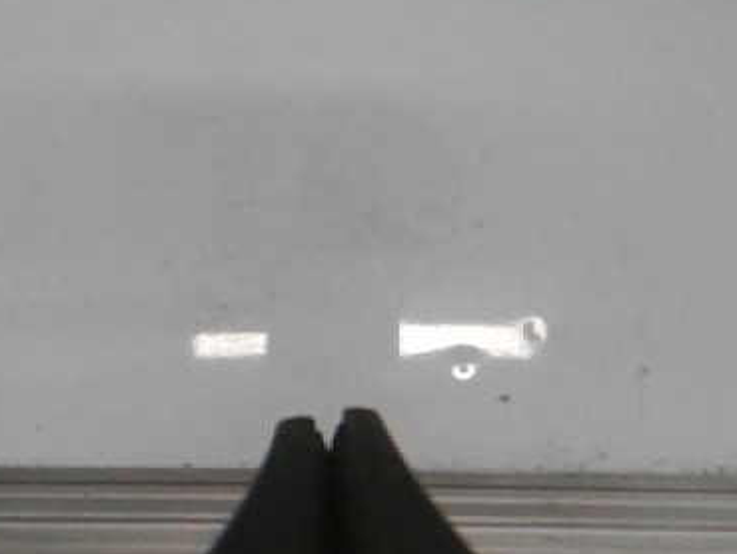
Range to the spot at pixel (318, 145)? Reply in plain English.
About 17.1 centimetres from the camera.
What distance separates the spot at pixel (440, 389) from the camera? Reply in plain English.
Looks like 16.7 centimetres.
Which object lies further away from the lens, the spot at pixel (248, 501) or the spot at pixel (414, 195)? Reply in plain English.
The spot at pixel (414, 195) is more distant.
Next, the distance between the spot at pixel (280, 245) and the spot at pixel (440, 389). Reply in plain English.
Roughly 3.7 centimetres.
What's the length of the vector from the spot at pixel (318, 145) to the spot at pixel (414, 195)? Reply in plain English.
Roughly 1.9 centimetres.
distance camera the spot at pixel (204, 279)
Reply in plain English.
Looks like 17.0 centimetres.
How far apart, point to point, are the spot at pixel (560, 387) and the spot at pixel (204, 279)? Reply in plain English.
~6.3 centimetres
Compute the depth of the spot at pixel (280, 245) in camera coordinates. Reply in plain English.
Its depth is about 17.0 centimetres.
